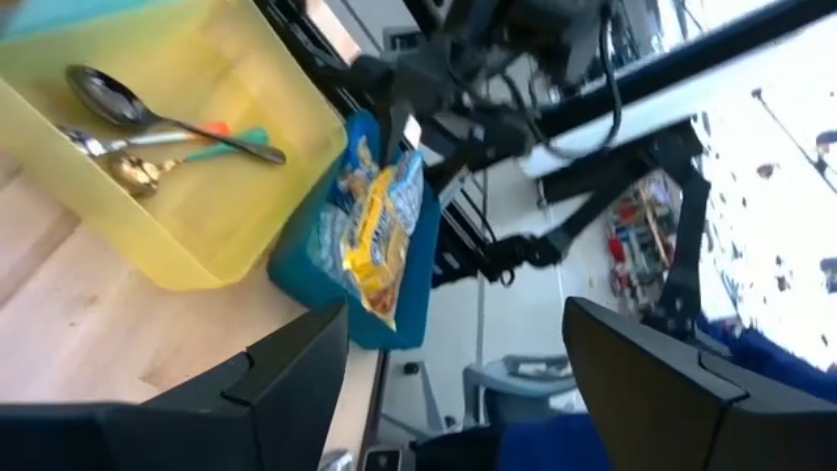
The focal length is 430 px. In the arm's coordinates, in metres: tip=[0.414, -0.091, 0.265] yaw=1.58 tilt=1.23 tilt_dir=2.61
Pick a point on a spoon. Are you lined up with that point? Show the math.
Spoon: pixel (102, 93)
Spot straight below the gripper: (42, 428)
Gap right in the picture ≈ -0.064 m, ignoring height (the point only appears right of the landing spot because of the viewpoint)
Gap up in the picture ≈ 0.212 m
Picture right, in the arm's axes = (cos(yaw), sin(yaw)) = (cos(1.58), sin(1.58)) = (-0.009, 1.000)
Picture up, in the arm's axes = (-sin(yaw), cos(yaw)) = (-1.000, -0.009)
Move = gap right × picture right + gap up × picture up = -0.064 × (-0.009, 1.000) + 0.212 × (-1.000, -0.009) = (-0.211, -0.066) m
Goal = tip + move = (0.414, -0.091) + (-0.211, -0.066) = (0.203, -0.157) m
Length of the move = √((-0.211)² + (-0.066)²) = 0.221 m
Lined up (within 0.02 m)? 0.221 ≥ 0.02, so no
